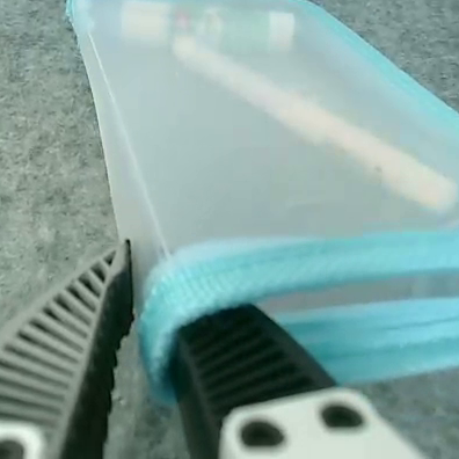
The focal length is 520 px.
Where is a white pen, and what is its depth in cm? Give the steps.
Location: (312, 124)
Opposite edges: (174, 40), (455, 204)
Apparent span = sqrt((455 - 174)^2 + (204 - 40)^2) = 325 px
True span: about 13.9 cm
Distance = focal length * true span / apparent span = 520 * 13.9 / 325 = 22.2 cm
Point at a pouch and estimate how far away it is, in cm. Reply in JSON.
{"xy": [289, 169], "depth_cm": 20.4}
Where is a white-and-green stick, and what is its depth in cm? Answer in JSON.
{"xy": [208, 22], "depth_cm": 25.4}
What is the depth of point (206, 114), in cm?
21.9
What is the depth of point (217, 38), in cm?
24.7
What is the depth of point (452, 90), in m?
0.239
